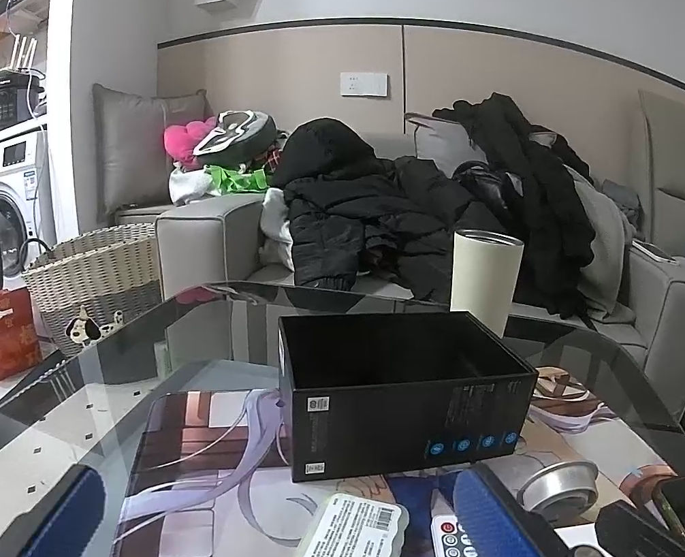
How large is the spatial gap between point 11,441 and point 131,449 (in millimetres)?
152

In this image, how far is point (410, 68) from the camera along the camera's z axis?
1399mm

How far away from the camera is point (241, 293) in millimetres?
669

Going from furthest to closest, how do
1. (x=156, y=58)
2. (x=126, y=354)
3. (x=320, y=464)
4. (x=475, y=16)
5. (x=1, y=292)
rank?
(x=156, y=58), (x=475, y=16), (x=1, y=292), (x=126, y=354), (x=320, y=464)

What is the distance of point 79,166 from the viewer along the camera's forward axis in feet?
3.950

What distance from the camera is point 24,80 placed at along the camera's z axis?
1254 millimetres

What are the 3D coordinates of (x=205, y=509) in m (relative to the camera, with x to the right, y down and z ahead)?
(-0.083, 0.143, 0.221)

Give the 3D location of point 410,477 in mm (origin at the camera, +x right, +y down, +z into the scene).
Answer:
(51, 135, 265)

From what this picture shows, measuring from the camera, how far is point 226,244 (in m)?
0.895

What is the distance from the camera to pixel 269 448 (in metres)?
0.287

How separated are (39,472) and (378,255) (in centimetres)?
82.9

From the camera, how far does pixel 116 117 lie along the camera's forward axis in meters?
1.245

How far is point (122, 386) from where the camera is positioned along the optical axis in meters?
0.362

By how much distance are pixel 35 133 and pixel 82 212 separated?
0.368 m

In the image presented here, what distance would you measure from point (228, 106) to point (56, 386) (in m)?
1.465

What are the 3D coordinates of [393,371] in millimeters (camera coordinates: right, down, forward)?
(43, 76, 343)

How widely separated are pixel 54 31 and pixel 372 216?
1293 millimetres

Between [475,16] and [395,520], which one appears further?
[475,16]

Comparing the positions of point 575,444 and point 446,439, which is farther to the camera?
point 575,444

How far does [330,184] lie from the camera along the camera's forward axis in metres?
1.153

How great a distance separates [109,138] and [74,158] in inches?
5.68

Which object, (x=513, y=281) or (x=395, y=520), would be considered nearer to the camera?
(x=395, y=520)

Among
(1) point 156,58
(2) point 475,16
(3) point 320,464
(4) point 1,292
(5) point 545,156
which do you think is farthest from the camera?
(1) point 156,58
